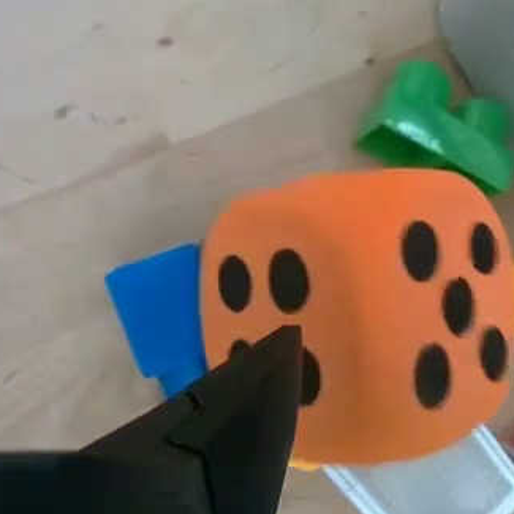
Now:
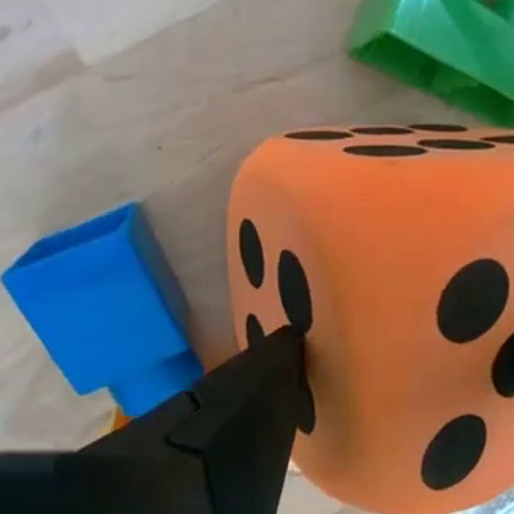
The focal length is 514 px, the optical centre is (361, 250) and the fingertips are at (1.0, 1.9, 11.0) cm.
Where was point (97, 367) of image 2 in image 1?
[160, 352]
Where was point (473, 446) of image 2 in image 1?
[445, 371]
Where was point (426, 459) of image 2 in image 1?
[417, 378]
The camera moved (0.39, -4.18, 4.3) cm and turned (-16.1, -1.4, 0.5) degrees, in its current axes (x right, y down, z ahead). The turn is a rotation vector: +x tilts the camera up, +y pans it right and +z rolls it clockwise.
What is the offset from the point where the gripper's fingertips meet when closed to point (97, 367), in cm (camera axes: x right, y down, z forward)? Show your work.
Same point in image 1: (160, 352)
Lens distortion: small
Without the rotation = (160, 352) rotated by (16.1, 1.4, -0.5) degrees = (178, 208)
Shift in y = 208 - 367 = -159 px
Pixels from centre = 208 - 250 = -42 px
Depth = (focal length * move down - pixels from centre * move ahead) / shift = (514 * (-4.18) - (-42) * 4.3) / (-159) = (-2148.52 - (-180.6)) / (-159) = -1967.92 / (-159) = 12.4 cm
Right of the camera = (x - centre x) * depth / focal length = (97 - 361) * 12.4 / 514 = -6.4 cm
Down from the camera = (y - centre y) * depth / focal length = (367 - 250) * 12.4 / 514 = 2.8 cm
From the fingertips = (right, down, depth) - fingertips = (-6.4, 2.8, 12.4) - (1.0, 1.9, 11.0) = (-7.4, 0.9, 1.4) cm
Between the fingers? no
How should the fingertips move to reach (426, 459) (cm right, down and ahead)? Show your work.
Same point in image 1: (417, 378)
Lens distortion: small
Without the rotation = (417, 378) rotated by (16.1, 1.4, -0.5) degrees = (428, 231)
Shift in y = 231 - 459 = -228 px
Pixels from centre = 231 - 250 = -19 px
Depth = (focal length * move down - pixels from centre * move ahead) / shift = (514 * (-4.18) - (-19) * 4.3) / (-228) = (-2148.52 - (-81.7)) / (-228) = -2066.82 / (-228) = 9.1 cm
Right of the camera = (x - centre x) * depth / focal length = (426 - 361) * 9.1 / 514 = 1.2 cm
Down from the camera = (y - centre y) * depth / focal length = (459 - 250) * 9.1 / 514 = 3.7 cm
From the fingertips = (right, down, depth) - fingertips = (1.2, 3.7, 9.1) - (1.0, 1.9, 11.0) = (0.2, 1.8, -1.9) cm
Between the fingers? maybe
